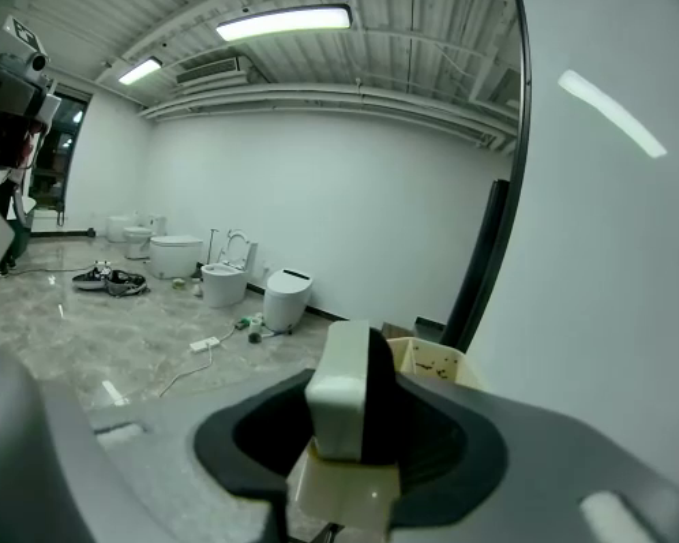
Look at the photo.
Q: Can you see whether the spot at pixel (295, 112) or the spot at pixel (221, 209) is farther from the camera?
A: Probably the spot at pixel (221, 209).
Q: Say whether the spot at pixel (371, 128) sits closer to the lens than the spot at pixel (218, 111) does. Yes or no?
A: yes
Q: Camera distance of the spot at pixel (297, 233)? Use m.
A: The depth is 2.48 m.
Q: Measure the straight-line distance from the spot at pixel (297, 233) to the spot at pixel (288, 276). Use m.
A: ~0.60 m
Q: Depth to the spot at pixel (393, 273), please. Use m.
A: The camera is 2.28 m from the spot at pixel (393, 273).
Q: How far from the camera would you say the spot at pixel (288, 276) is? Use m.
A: It's 2.16 m away.
